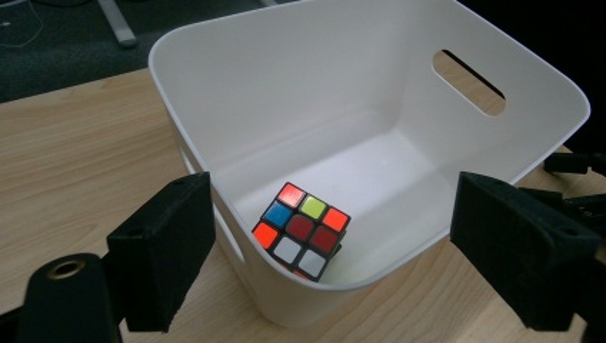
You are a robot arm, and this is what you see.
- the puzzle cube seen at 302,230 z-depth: 219 mm
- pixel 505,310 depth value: 275 mm
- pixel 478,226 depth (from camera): 86 mm
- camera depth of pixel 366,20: 279 mm
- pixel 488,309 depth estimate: 273 mm
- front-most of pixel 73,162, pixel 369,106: pixel 73,162
